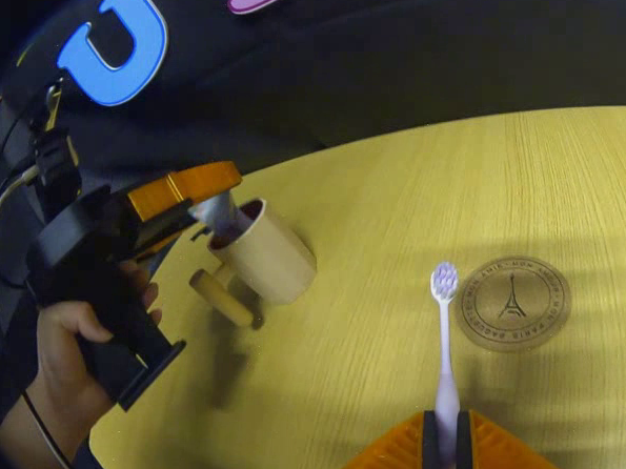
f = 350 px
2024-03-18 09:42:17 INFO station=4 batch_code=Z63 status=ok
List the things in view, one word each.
cup, toothbrush, coaster, table, grippers, hand, letter
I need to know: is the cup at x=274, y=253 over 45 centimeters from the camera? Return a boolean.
false
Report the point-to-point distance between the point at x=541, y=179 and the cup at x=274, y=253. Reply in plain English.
About 27.5 centimeters, straight-line.
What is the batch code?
Z63
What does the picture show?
A hand-held gripper is at a cup on a yellowish wooden table, while another gripper in the foreground holds a toothbrush near a round coaster.
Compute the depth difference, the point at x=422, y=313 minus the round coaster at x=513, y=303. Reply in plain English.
by 4.2 centimeters
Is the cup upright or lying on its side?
upright
